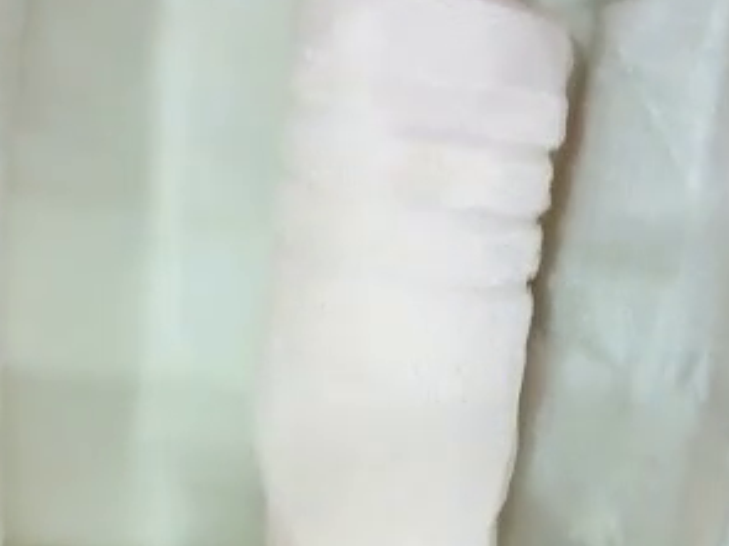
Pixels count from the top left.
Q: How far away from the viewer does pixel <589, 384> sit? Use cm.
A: 27.6cm
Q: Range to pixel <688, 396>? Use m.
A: 0.228m
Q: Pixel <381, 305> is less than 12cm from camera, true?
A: no
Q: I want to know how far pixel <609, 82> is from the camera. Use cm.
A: 26.5cm
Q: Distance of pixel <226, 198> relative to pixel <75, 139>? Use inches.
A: 2.0in
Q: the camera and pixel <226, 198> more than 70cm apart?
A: no
